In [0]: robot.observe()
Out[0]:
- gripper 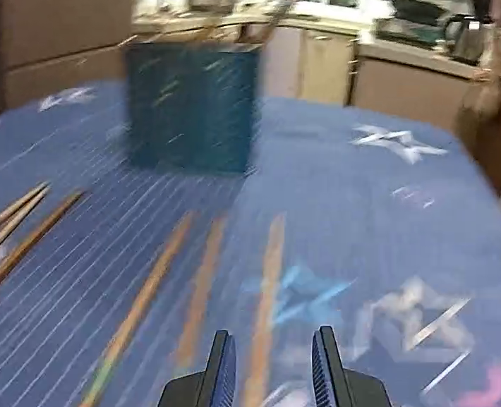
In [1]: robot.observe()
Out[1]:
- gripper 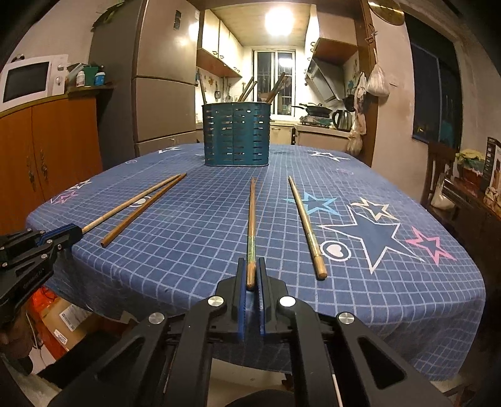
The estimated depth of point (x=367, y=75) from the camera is 944 mm.
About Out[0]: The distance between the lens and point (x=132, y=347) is 236 mm.
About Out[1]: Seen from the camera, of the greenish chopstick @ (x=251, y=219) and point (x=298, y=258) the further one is the greenish chopstick @ (x=251, y=219).
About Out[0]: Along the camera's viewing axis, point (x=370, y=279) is 315 mm out.
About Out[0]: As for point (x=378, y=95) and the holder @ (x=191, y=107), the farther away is point (x=378, y=95).
